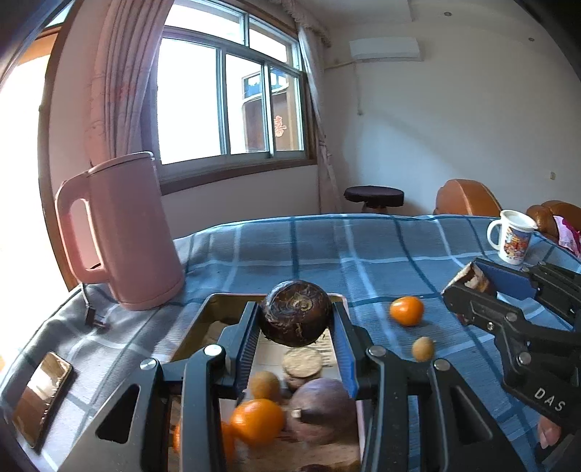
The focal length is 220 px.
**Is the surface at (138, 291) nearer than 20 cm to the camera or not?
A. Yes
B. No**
B.

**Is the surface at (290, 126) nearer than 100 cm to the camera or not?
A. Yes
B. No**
B.

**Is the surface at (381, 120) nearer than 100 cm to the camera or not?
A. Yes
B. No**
B.

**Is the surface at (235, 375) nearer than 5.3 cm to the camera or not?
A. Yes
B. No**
B.

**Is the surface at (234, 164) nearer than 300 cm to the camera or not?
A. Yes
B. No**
A.

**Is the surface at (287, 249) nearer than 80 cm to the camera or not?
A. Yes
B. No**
A.

